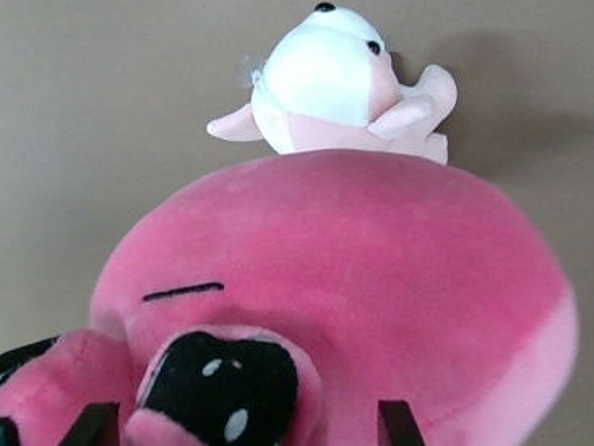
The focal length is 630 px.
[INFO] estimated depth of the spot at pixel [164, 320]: 0.179 m.
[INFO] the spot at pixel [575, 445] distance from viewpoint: 0.536 m.
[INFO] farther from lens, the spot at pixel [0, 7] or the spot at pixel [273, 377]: The spot at pixel [0, 7].
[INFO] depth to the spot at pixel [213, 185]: 0.216 m.
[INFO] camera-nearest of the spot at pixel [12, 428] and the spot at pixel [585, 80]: The spot at pixel [12, 428].
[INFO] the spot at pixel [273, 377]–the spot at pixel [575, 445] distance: 0.480 m.
